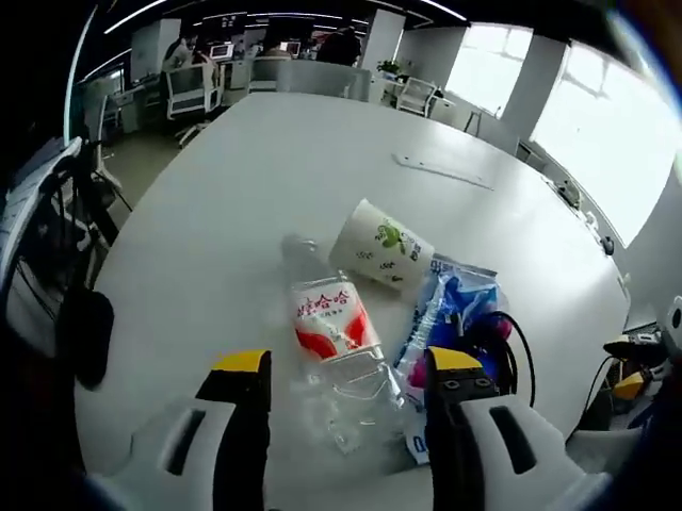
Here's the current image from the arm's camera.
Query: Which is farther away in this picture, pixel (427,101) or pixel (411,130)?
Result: pixel (427,101)
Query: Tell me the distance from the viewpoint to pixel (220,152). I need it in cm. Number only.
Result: 33.3
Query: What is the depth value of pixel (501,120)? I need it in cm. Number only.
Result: 211.7
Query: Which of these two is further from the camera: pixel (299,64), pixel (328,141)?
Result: pixel (299,64)
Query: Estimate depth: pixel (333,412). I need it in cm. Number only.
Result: 13.8
